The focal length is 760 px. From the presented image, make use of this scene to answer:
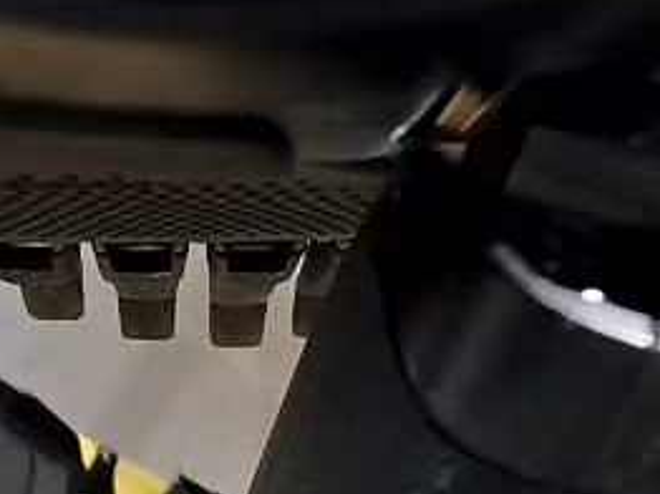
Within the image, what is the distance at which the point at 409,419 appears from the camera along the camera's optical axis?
63mm

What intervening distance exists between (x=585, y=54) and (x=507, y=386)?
0.076 ft

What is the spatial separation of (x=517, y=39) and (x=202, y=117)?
0.073ft

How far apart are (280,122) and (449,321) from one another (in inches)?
0.79

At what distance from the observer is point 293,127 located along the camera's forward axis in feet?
0.202

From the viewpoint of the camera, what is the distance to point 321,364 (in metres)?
0.069

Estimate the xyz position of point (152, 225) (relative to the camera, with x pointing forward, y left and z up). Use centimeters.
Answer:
(8.7, 2.0, 0.2)

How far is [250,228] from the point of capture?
0.086 metres

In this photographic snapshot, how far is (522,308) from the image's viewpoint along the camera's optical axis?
0.059 metres

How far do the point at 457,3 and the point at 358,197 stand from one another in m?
0.025

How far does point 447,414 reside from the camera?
62 millimetres

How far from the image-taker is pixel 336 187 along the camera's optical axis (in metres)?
0.072

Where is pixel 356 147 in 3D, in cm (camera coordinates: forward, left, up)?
(6.3, -0.2, 0.7)

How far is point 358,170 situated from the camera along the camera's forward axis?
0.219 feet

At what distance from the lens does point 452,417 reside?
0.202 feet

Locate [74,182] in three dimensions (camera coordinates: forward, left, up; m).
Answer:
(0.074, 0.025, 0.006)
